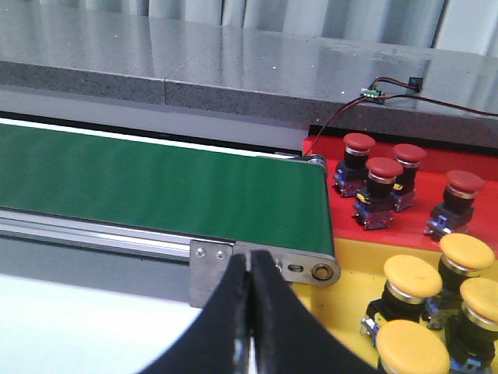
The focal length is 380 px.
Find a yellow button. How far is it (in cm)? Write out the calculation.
Pixel: (410, 350)
Edges: (377, 346), (444, 346)
Apparent size = 444 - 377 = 67 px
True size ≈ 3.7 cm
Distance = focal length * true size / apparent size = 380 * 3.7 / 67 = 21.0 cm
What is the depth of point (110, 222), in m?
0.298
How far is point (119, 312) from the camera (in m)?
0.312
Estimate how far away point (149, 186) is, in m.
0.349
